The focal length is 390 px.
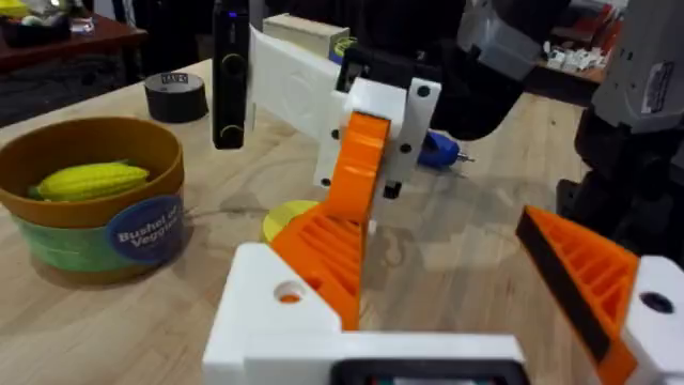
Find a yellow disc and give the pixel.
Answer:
(286, 218)

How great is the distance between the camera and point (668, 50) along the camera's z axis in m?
0.325

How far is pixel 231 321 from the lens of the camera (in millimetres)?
121

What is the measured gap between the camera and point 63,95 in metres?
2.592

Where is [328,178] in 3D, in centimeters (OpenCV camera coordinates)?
(-0.7, -1.3, 27.6)

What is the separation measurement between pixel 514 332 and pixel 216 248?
28.9 cm

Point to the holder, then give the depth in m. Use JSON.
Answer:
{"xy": [80, 237], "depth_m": 0.288}

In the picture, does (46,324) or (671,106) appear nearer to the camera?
(46,324)

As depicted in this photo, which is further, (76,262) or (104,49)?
(104,49)

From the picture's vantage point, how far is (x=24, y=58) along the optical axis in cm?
100.7

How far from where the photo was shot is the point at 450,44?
324 millimetres

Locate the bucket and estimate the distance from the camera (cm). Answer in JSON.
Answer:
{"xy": [97, 203], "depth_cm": 27.5}

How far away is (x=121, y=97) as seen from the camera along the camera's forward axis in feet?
2.052

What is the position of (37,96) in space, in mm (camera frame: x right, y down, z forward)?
(-1972, -653, 2548)

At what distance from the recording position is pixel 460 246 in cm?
43.0

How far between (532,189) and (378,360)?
20.49 inches

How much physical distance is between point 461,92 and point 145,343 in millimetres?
319

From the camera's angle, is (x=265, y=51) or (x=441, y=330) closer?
(x=265, y=51)

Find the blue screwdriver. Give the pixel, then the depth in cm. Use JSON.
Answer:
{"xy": [438, 151], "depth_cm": 54.0}

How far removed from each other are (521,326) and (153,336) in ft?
1.026

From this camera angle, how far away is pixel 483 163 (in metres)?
0.592
